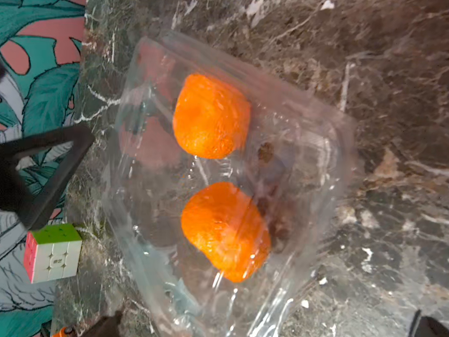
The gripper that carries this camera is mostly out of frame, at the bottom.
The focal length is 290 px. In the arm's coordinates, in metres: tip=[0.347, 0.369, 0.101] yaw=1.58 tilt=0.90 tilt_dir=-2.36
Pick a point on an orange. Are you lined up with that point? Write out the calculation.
Orange: at (222, 223)
Going straight down, the gripper lands at: (368, 281)
Error right in the picture ≈ -0.075 m
Error up in the picture ≈ 0.028 m
Picture right, in the arm's axes = (cos(yaw), sin(yaw)) = (cos(1.58), sin(1.58)) = (-0.009, 1.000)
Picture up, in the arm's axes = (-sin(yaw), cos(yaw)) = (-1.000, -0.009)
Move = error right * picture right + error up * picture up = -0.075 * (-0.009, 1.000) + 0.028 * (-1.000, -0.009) = (-0.027, -0.075) m
Goal = tip + move = (0.347, 0.369) + (-0.027, -0.075) = (0.320, 0.294) m
Distance to move = sqrt((-0.027)^2 + (-0.075)^2) = 0.080 m
Lined up (within 0.02 m)? 0.080 >= 0.02, so no
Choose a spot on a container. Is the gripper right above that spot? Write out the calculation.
Container: at (220, 318)
Going straight down, the gripper lands at: (368, 281)
Error right in the picture ≈ -0.120 m
Error up in the picture ≈ -0.045 m
Picture right, in the arm's axes = (cos(yaw), sin(yaw)) = (cos(1.58), sin(1.58)) = (-0.009, 1.000)
Picture up, in the arm's axes = (-sin(yaw), cos(yaw)) = (-1.000, -0.009)
Move = error right * picture right + error up * picture up = -0.120 * (-0.009, 1.000) + (-0.045) * (-1.000, -0.009) = (0.046, -0.120) m
Goal = tip + move = (0.347, 0.369) + (0.046, -0.120) = (0.393, 0.249) m
Distance to move = sqrt(0.046^2 + (-0.120)^2) = 0.129 m
Lined up (within 0.02 m)? 0.129 >= 0.02, so no
